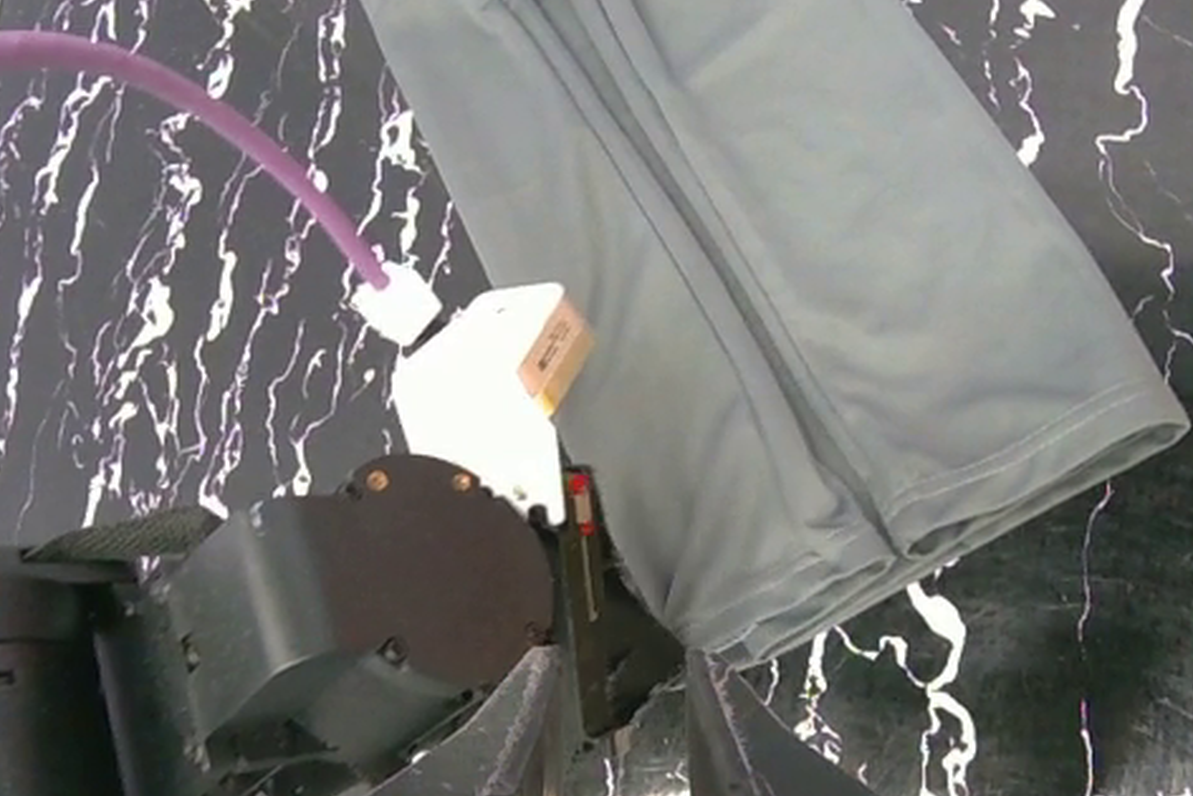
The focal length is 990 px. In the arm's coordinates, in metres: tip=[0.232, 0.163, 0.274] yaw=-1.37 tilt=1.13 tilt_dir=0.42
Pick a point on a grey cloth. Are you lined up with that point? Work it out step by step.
Grey cloth: at (863, 360)
Spot straight below the gripper: (917, 725)
Gap right in the picture ≈ -0.010 m
Gap up in the picture ≈ 0.149 m
Picture right, in the arm's axes = (cos(yaw), sin(yaw)) = (cos(-1.37), sin(-1.37)) = (0.199, -0.980)
Picture up, in the arm's axes = (-sin(yaw), cos(yaw)) = (0.980, 0.199)
Move = gap right × picture right + gap up × picture up = -0.010 × (0.199, -0.980) + 0.149 × (0.980, 0.199) = (0.144, 0.039) m
New position = tip + move = (0.232, 0.163) + (0.144, 0.039) = (0.376, 0.202) m
Distance to move = √(0.144² + 0.039²) = 0.149 m
Lined up (within 0.02 m)? 0.149 ≥ 0.02, so no
